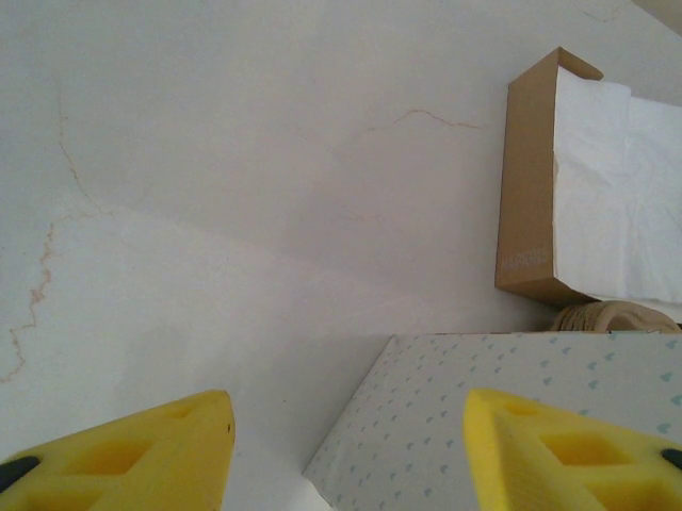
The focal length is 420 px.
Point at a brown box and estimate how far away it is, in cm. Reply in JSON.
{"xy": [524, 272], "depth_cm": 31.8}
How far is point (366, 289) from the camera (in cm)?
30.0
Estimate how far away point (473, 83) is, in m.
0.382
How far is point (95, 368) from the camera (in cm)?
22.8
